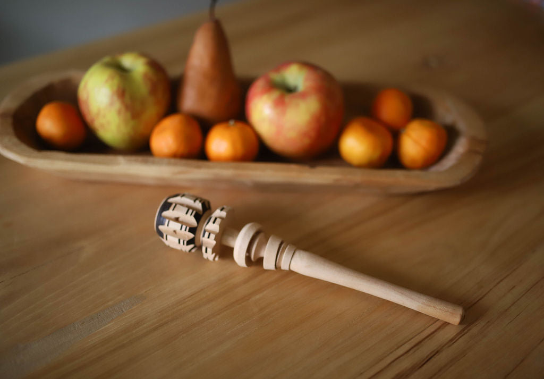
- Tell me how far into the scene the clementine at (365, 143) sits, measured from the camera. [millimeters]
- ~501 millimeters
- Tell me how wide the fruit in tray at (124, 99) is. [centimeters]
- ~7.8 centimeters
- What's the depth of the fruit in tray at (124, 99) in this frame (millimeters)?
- ~507 millimeters
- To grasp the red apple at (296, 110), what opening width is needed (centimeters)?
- ~8.4 centimeters
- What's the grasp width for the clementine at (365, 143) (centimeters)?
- ~4.6 centimeters
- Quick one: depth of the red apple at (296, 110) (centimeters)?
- ~50.0 centimeters
